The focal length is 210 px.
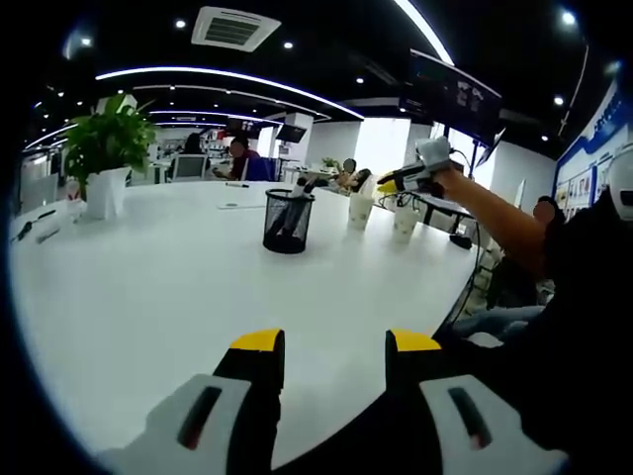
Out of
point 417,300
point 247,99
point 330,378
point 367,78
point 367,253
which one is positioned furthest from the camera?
point 247,99

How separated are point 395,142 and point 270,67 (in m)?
3.56

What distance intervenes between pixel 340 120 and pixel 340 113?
0.25 m

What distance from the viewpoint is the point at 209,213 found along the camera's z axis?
490 mm

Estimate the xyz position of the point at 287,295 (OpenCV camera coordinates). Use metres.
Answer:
(-0.054, 0.067, 0.251)

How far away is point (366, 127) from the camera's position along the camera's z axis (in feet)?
17.20

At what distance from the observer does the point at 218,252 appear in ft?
1.02

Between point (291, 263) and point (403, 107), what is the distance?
91.4cm

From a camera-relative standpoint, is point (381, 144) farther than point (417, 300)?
Yes

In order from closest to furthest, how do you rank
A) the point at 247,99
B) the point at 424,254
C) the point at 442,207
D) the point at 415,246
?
the point at 424,254 < the point at 415,246 < the point at 442,207 < the point at 247,99

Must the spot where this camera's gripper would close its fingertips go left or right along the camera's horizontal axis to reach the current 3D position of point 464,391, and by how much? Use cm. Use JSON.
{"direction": "right", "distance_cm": 5.0}

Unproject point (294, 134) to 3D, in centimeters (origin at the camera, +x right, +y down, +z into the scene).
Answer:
(-70.2, -206.6, 361.7)

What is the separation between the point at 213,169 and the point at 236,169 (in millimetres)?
638

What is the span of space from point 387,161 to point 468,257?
16.724 feet

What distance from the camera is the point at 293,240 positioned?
356 mm

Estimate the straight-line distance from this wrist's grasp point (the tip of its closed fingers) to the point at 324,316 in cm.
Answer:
10.9

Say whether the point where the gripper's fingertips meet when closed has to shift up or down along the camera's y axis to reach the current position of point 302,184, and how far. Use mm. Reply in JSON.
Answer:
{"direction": "up", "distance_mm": 140}

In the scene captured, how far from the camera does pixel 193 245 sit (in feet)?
1.02

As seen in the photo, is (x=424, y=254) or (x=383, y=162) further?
(x=383, y=162)

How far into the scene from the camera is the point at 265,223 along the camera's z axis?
0.36 meters

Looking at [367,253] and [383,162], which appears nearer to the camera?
[367,253]

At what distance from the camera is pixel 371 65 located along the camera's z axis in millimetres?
2736

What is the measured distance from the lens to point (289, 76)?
355.5cm

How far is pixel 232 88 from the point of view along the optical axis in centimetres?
391.1

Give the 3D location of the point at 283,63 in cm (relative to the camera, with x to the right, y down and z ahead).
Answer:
(-93.4, -350.0, 293.8)

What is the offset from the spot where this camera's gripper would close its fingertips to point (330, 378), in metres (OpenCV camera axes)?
(0.003, 0.065, 0.025)

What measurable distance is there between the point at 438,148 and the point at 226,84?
577.0 centimetres
